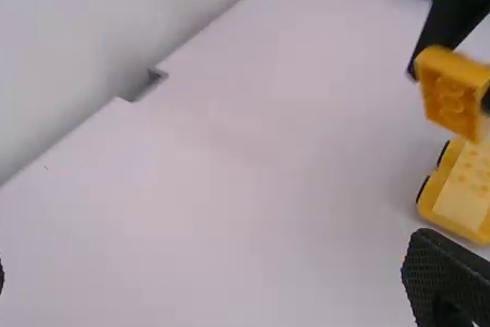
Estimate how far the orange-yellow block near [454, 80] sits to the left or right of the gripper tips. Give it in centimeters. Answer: Right: 11.5 centimeters.
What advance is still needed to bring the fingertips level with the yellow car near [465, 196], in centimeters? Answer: 17.9 centimeters.
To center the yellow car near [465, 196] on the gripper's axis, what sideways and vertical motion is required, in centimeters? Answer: Right: 19.7 centimeters, then down: 12.7 centimeters.
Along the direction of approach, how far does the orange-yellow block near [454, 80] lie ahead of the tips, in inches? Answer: 4.2 inches.
